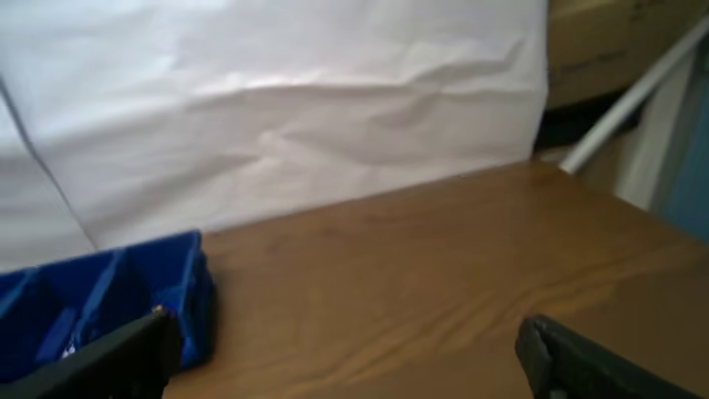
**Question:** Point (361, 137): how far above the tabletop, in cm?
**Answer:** roughly 11.9 cm

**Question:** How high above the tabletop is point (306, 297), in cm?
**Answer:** roughly 0.0 cm

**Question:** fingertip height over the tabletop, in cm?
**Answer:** roughly 24.9 cm

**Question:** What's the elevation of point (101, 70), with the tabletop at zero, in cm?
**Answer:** roughly 27.6 cm

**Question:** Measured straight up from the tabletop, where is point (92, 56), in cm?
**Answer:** roughly 29.4 cm

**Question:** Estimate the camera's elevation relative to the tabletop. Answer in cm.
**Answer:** roughly 32.4 cm

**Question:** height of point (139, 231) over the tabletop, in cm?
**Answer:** roughly 3.5 cm

